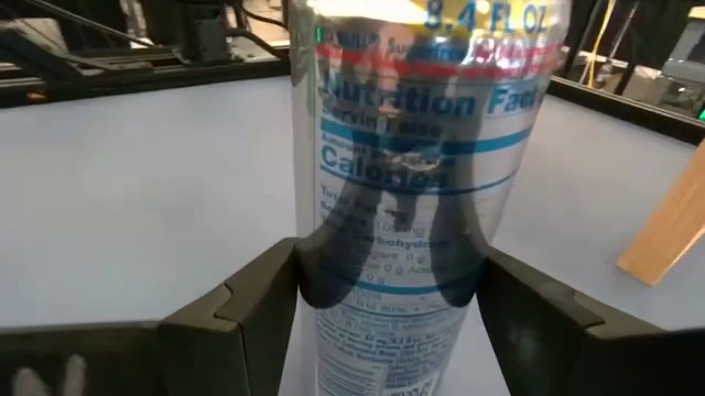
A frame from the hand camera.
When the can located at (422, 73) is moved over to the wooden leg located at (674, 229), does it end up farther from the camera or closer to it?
farther
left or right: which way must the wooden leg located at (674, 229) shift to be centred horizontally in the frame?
left
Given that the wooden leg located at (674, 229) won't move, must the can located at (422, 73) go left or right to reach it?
right
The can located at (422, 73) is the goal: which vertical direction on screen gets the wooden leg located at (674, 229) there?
up
